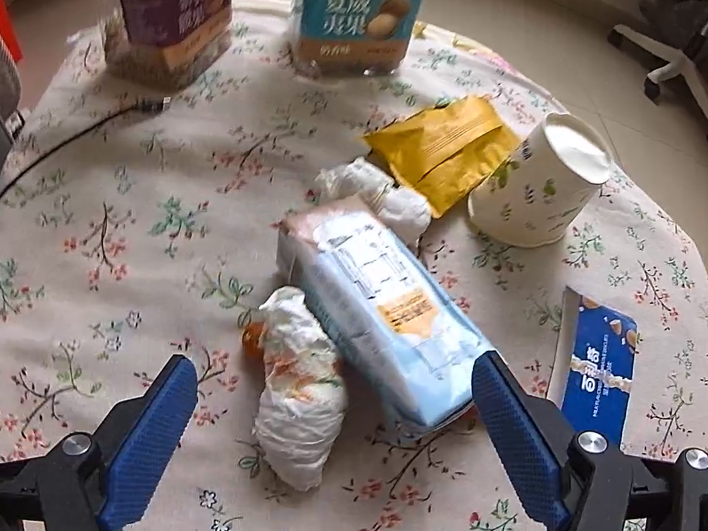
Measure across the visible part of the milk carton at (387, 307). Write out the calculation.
Physical size ≈ 5.5 cm
Opposite edges: (335, 344), (431, 277)
Size in pixels = √((431 - 335)² + (344 - 277)²) = 117 px
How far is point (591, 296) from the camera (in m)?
0.246
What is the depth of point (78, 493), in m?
0.055
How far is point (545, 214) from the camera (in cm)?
22.5
